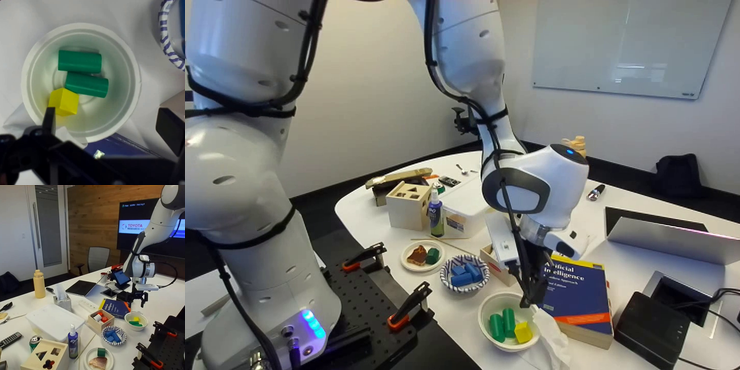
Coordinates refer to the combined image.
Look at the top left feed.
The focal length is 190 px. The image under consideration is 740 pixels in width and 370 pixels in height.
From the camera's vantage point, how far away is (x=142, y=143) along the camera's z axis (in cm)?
34.3

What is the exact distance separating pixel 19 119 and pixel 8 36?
127 millimetres

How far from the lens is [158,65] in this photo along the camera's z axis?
32.3 cm

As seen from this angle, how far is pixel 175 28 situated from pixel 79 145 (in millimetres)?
236

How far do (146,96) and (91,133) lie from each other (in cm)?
12.3

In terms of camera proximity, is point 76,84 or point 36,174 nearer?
point 36,174

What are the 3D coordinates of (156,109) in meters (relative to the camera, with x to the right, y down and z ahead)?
(0.108, 0.030, 0.337)

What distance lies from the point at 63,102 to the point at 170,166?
0.581 ft

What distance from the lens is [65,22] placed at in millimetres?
280

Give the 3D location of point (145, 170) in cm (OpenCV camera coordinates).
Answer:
(2.4, 3.6, 9.1)

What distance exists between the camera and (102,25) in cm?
29.2

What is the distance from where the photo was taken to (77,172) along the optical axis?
0.259ft

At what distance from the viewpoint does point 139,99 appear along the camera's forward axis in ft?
1.074

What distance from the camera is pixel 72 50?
27.4 cm

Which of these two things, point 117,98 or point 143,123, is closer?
point 117,98

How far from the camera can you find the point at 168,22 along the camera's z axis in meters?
0.312
